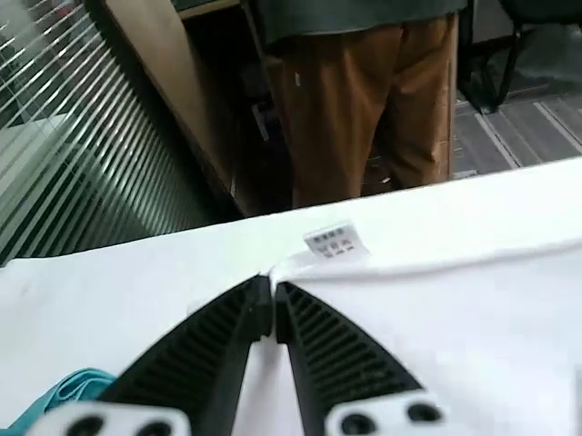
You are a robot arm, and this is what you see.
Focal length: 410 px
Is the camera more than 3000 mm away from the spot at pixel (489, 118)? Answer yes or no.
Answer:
No
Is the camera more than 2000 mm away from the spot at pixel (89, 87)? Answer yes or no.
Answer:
No
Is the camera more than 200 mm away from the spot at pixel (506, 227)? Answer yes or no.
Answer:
Yes
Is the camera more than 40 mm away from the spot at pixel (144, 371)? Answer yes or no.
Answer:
Yes
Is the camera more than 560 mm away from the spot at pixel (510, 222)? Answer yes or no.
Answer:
No
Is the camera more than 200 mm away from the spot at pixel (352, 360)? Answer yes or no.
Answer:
No
